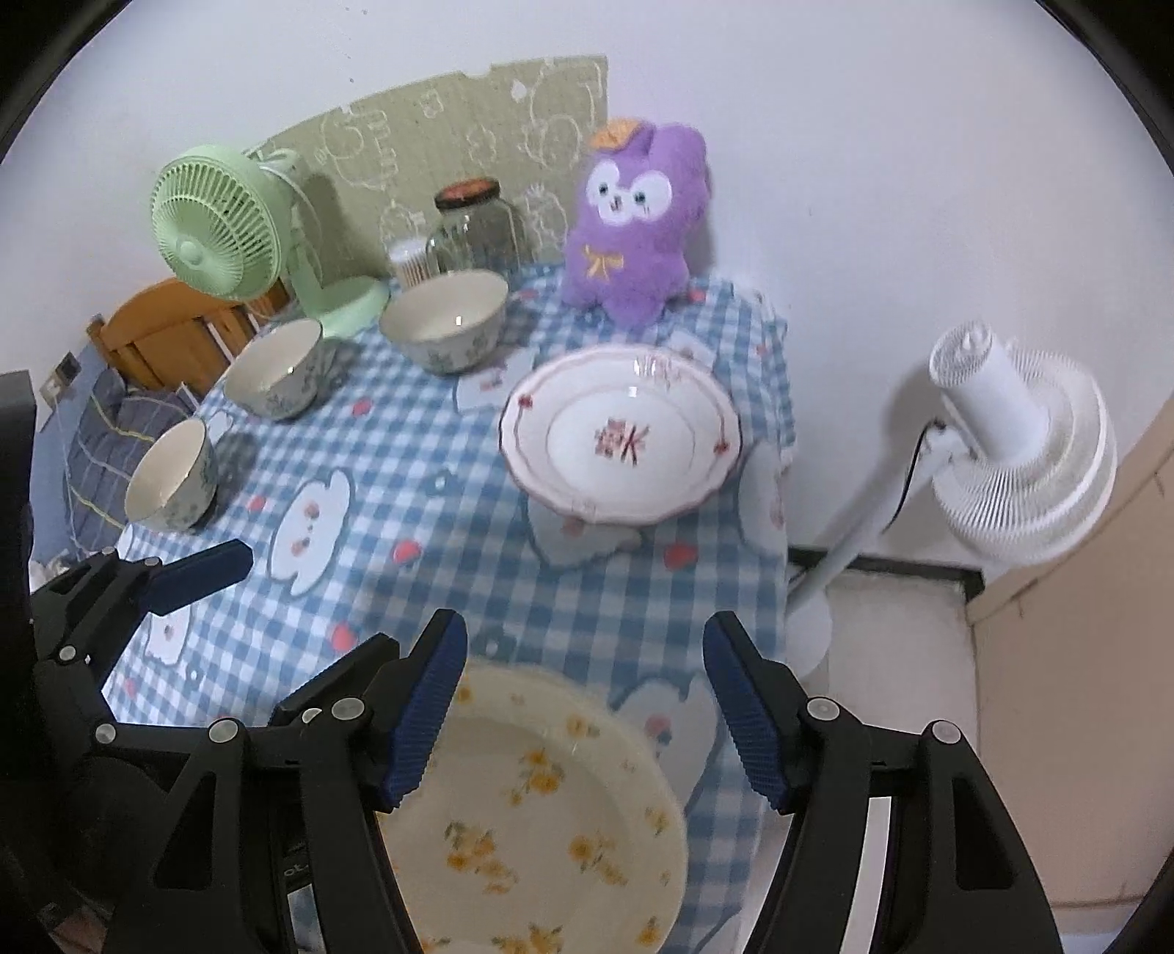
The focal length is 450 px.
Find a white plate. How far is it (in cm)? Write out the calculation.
Position in the image: (625, 435)
Opposite edges: (500, 435), (740, 435)
Apparent span = 740 − 500 = 240 px
Physical span ≈ 17.6 cm
Depth = focal length × physical span / apparent span = 450 × 17.6 / 240 = 33.0 cm
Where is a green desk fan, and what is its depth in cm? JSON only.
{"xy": [246, 223], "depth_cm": 28.2}
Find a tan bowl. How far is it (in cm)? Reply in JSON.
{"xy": [417, 323], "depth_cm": 40.7}
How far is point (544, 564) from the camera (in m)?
0.30
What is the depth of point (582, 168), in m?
0.41
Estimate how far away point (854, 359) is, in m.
0.53
